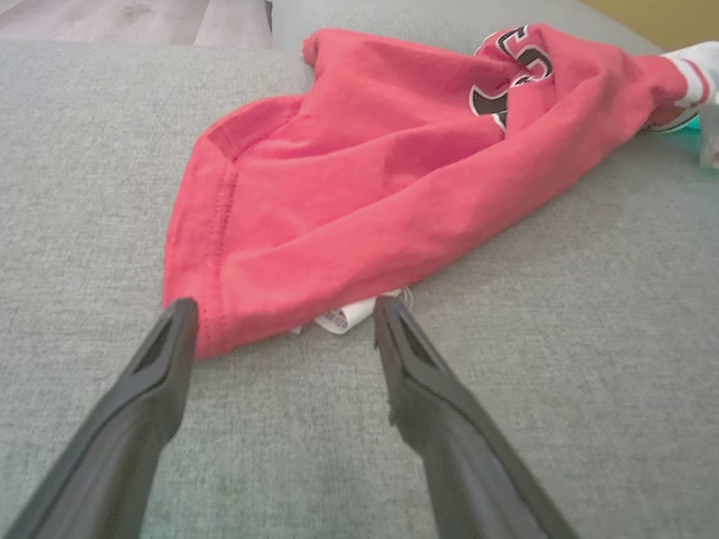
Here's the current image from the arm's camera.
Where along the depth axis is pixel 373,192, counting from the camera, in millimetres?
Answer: ~185 mm
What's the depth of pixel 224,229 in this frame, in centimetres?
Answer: ~15.8 cm
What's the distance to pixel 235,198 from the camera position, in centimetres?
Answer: ~17.1 cm
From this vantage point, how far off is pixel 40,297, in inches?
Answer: ~5.1 in
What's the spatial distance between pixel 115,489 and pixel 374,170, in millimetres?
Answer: ~154 mm
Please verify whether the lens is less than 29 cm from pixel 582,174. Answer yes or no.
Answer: yes
